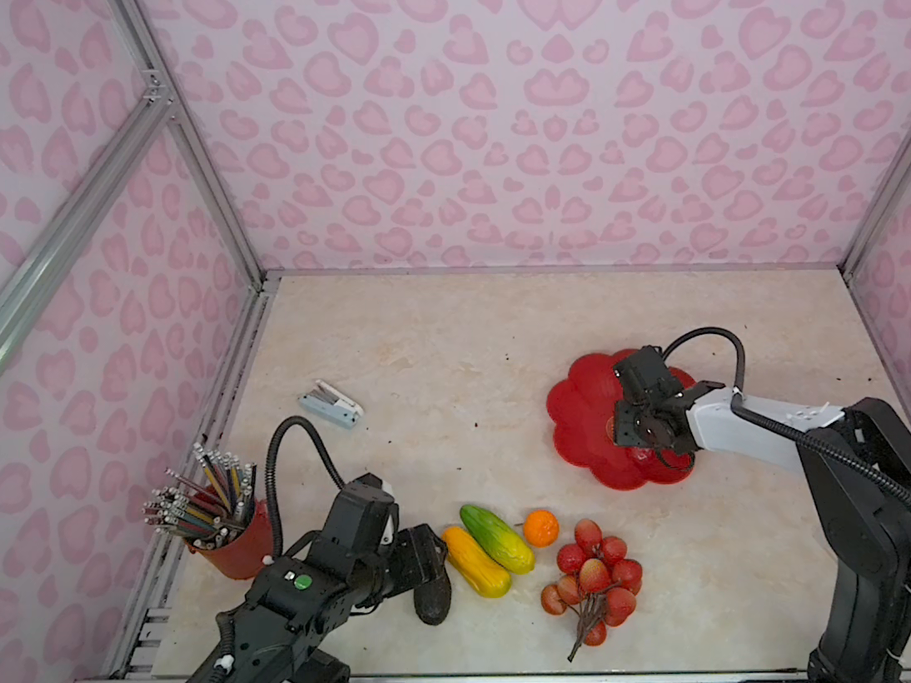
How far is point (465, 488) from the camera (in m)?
0.95
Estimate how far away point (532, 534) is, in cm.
86.2
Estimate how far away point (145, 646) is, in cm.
83.2
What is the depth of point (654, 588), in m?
0.85
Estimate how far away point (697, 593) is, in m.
0.85
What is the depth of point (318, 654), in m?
0.68
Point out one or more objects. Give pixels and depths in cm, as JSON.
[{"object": "red lychee bunch fake fruit", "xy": [597, 582], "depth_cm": 76.6}, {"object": "bundle of pencils", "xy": [207, 507], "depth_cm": 80.8}]
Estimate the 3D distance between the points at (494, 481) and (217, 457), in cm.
38.6
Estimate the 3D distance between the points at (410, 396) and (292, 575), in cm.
47.8
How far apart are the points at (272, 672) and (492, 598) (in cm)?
35.1
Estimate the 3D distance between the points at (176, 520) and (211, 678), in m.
0.28
